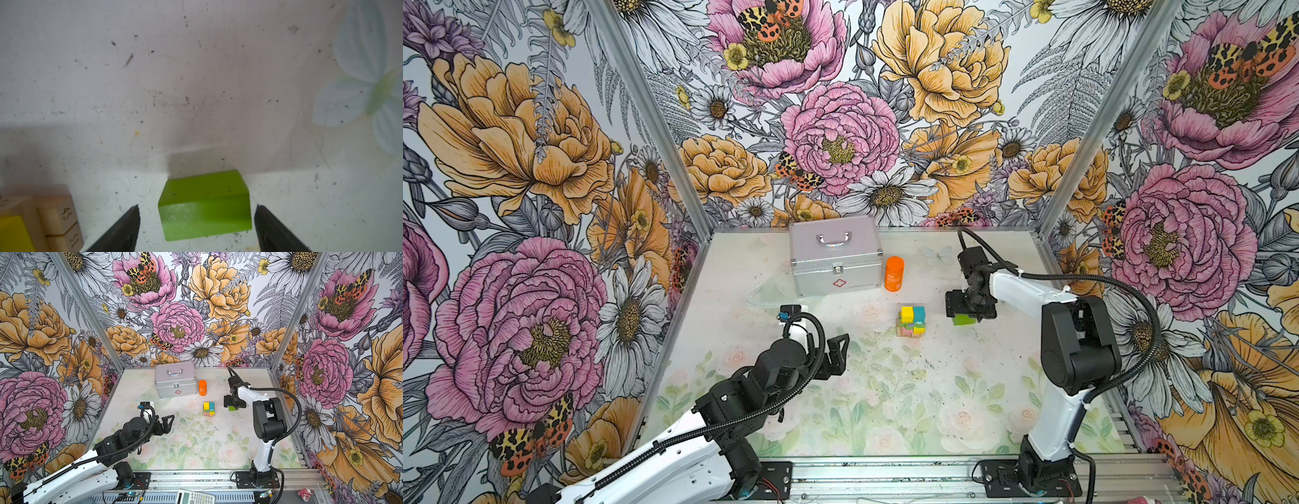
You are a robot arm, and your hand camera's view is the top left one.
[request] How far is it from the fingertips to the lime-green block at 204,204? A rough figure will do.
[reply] About 0.01m.
